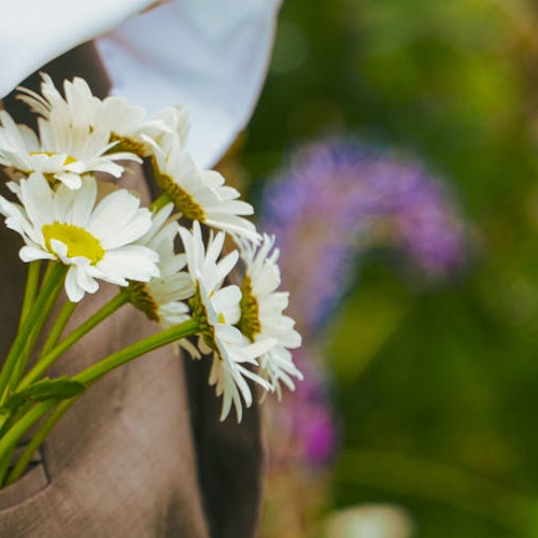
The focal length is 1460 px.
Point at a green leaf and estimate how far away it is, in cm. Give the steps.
Location: (44, 392)
Edge pixels: (0, 408), (83, 383)
Size in pixels = sqrt((83 - 0)^2 + (408 - 383)^2) = 87 px
Actual size ≈ 3.2 cm
Distance = focal length * actual size / size in pixels = 1460 * 3.2 / 87 = 53.7 cm
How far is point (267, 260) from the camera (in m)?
0.572
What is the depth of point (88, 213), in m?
0.551
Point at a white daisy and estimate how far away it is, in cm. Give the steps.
Location: (221, 321)
Edge pixels: (197, 222), (240, 420)
Size in pixels = sqrt((240 - 197)^2 + (420 - 222)^2) = 203 px
Actual size ≈ 7.6 cm
Distance = focal length * actual size / size in pixels = 1460 * 7.6 / 203 = 54.7 cm
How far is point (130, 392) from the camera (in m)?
0.702
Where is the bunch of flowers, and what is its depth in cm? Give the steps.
Location: (124, 258)
Edge pixels: (27, 465), (117, 97)
Size in pixels = sqrt((117 - 27)^2 + (465 - 97)^2) = 379 px
Actual size ≈ 14.6 cm
Distance = focal length * actual size / size in pixels = 1460 * 14.6 / 379 = 56.2 cm
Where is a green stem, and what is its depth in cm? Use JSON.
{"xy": [14, 354], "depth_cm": 56.2}
